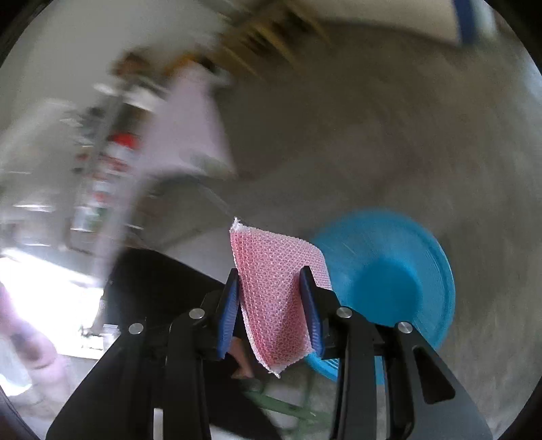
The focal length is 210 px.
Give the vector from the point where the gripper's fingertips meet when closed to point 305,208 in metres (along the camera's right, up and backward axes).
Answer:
(0.104, 0.079, -0.488)

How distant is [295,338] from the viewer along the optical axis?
102 millimetres

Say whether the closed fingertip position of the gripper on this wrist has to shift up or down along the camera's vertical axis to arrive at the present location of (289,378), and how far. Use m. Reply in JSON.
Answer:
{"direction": "down", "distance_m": 0.372}

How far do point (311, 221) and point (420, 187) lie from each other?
32.1cm

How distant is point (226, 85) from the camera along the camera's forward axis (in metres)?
1.488

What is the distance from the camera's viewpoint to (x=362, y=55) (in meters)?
0.642

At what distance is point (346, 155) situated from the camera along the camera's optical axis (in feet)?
1.887

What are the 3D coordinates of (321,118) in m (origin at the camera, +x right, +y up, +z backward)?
(0.191, 0.387, -0.687)

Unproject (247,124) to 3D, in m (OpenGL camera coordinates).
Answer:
(-0.123, 0.528, -1.027)

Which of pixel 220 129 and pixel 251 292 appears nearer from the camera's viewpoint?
pixel 251 292

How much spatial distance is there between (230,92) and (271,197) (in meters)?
1.229

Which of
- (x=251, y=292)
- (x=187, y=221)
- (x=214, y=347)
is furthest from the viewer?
(x=187, y=221)

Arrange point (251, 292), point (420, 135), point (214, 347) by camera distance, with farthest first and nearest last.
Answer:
point (420, 135), point (251, 292), point (214, 347)

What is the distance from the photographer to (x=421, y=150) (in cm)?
41.6

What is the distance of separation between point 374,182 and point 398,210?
0.102 meters

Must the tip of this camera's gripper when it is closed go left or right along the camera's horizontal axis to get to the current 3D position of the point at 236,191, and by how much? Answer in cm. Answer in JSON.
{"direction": "left", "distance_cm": 14.5}

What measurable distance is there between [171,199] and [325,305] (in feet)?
4.778

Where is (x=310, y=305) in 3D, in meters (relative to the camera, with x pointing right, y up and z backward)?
(0.018, -0.038, -0.090)

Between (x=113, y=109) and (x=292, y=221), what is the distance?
1.323 meters

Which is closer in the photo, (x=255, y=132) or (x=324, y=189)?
(x=324, y=189)

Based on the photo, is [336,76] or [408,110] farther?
[336,76]

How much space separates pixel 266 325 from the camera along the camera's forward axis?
0.101 m

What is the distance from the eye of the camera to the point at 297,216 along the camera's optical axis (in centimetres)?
62.9

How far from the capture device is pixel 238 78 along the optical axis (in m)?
1.436

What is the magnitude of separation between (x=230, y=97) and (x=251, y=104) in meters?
0.423

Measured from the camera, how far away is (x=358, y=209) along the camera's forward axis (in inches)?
19.83

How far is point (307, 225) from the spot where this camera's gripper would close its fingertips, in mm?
478
